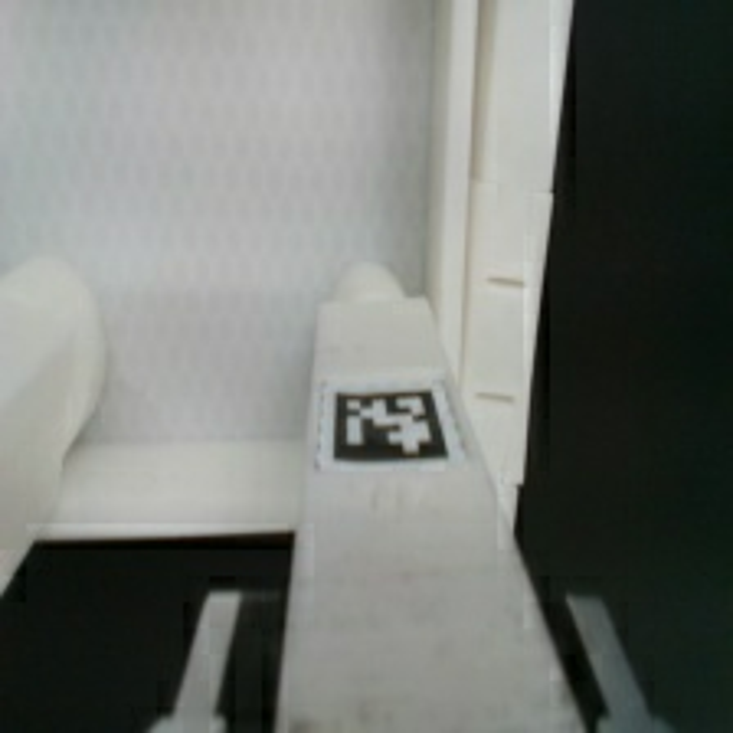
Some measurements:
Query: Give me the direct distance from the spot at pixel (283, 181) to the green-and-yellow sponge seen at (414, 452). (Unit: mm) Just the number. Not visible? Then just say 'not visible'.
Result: not visible
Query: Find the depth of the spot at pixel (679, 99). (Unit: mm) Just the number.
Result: 174
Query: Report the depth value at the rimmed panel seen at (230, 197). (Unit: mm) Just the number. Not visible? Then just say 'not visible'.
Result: 167
